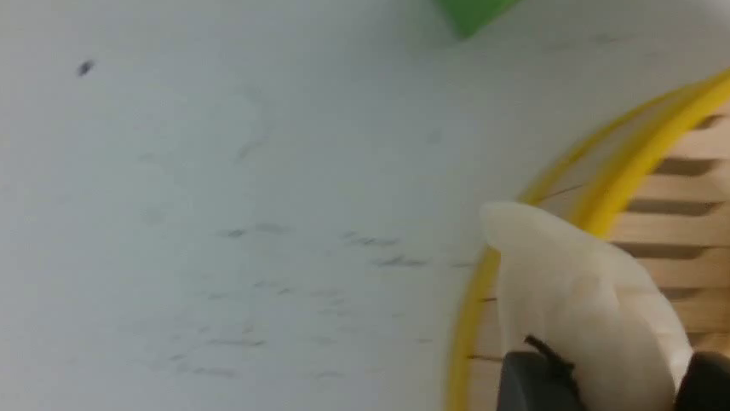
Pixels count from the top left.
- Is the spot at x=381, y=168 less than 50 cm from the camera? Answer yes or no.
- Yes
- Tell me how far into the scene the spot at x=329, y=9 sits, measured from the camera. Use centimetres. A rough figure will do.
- About 25 cm.
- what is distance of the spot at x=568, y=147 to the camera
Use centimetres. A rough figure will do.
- Looks like 27 cm.
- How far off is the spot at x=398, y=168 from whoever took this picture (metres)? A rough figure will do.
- Roughly 0.25 m from the viewpoint.
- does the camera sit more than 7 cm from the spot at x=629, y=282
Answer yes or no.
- Yes
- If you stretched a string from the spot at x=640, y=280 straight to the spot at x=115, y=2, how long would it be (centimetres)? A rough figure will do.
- 18 cm or so.
